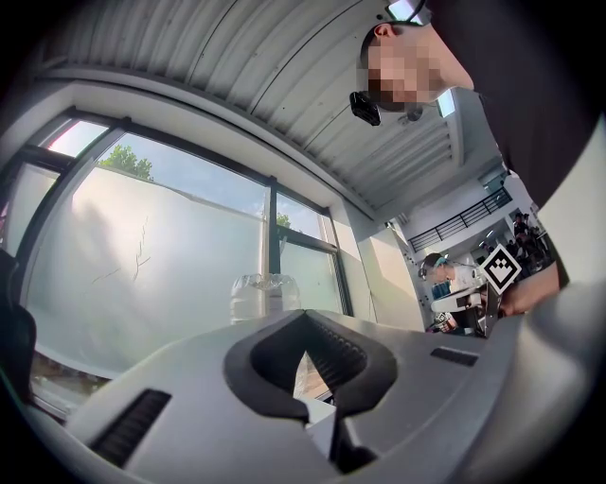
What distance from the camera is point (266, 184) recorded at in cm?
144.9

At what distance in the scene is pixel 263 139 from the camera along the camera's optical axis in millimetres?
1186

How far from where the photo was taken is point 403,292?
1.043 meters

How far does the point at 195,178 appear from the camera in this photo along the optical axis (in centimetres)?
96.3

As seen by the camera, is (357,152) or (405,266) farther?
(357,152)

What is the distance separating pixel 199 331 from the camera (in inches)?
24.09

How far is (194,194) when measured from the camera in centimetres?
91.1

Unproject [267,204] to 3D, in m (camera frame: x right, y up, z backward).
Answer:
(-0.322, 0.368, -1.297)

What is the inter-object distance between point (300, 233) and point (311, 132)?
1.117 meters

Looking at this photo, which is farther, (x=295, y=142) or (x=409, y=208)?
(x=409, y=208)

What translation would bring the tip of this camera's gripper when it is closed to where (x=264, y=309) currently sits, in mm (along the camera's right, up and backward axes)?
(-108, -124, -248)

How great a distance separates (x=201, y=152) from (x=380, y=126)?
188.1 centimetres

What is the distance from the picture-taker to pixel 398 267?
1.136m

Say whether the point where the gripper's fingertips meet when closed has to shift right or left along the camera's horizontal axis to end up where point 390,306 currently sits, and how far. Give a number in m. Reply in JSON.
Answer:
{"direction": "right", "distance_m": 0.784}

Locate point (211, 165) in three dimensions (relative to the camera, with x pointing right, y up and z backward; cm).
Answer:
(-84.6, 73.4, -111.8)

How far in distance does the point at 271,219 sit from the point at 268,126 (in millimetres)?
988

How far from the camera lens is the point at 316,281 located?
132.6cm

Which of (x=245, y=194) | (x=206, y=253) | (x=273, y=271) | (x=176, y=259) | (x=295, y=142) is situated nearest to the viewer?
(x=176, y=259)

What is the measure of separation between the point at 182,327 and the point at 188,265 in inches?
14.10

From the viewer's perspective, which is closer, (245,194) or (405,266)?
(405,266)

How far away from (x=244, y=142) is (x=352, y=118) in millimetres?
1122

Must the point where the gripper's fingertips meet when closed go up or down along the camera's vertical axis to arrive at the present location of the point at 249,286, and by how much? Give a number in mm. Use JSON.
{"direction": "down", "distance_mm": 74}

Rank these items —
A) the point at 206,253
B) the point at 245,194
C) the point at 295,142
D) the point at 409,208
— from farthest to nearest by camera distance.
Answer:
the point at 409,208, the point at 295,142, the point at 245,194, the point at 206,253

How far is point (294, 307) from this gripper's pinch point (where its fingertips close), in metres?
0.322

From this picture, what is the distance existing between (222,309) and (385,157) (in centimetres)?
237.7

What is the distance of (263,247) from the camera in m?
1.112

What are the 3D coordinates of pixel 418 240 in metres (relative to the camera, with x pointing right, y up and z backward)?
(5.496, 0.146, -5.626)
